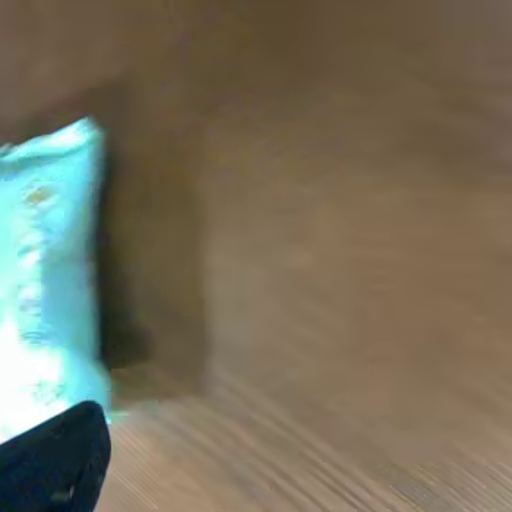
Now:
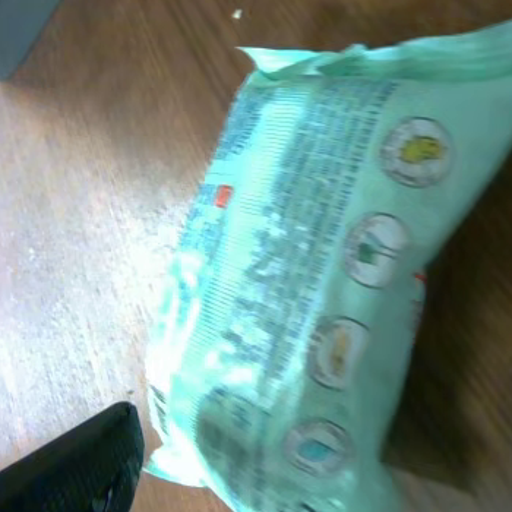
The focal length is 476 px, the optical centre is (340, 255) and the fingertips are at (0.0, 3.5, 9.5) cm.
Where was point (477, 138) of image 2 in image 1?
[70, 181]
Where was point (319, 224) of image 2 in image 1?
[0, 243]
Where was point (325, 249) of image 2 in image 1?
[6, 254]
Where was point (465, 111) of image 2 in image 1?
[61, 168]
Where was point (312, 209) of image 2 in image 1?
out of view
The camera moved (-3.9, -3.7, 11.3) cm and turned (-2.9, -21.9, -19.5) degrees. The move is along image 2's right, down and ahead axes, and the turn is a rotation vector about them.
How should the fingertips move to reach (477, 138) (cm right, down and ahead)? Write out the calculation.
Match in image 1: (70, 181)
Lens distortion: small
With the camera's turn undone = (70, 181) rotated by (2.9, 21.9, 19.5) degrees = (309, 118)
Shift in x = 309 - 477 = -168 px
Pixels from centre = 309 - 340 = -31 px
Depth = (focal length × move right - pixels from centre × move ahead) / shift = (476 × (-3.9) - (-31) × 11.3) / (-168) = (-1856.4 - (-350.3)) / (-168) = -1506.1 / (-168) = 9.0 cm
Right of the camera = (x - centre x) × depth / focal length = (477 - 340) × 9.0 / 476 = 2.6 cm
Down from the camera = (y - centre y) × depth / focal length = (138 - 255) × 9.0 / 476 = -2.2 cm
From the fingertips = (right, down, depth) - fingertips = (2.6, -2.2, 9.0) - (0.0, 3.5, 9.5) = (2.6, -5.7, -0.5) cm
If I closed now, would that point be between the fingertips? no
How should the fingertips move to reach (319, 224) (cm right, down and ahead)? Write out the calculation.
Match in image 1: (0, 243)
Lens distortion: too large to triangulate
Depth by eye ≈ 9.1 cm
Right of the camera = (x - centre x) × depth / focal length = (319 - 340) × 9.1 / 476 = -0.4 cm
Down from the camera = (y - centre y) × depth / focal length = (224 - 255) × 9.1 / 476 = -0.6 cm
From the fingertips = (right, down, depth) - fingertips = (-0.4, -0.6, 9.1) - (0.0, 3.5, 9.5) = (-0.4, -4.1, -0.4) cm
If I closed now, would that point be between the fingertips? no
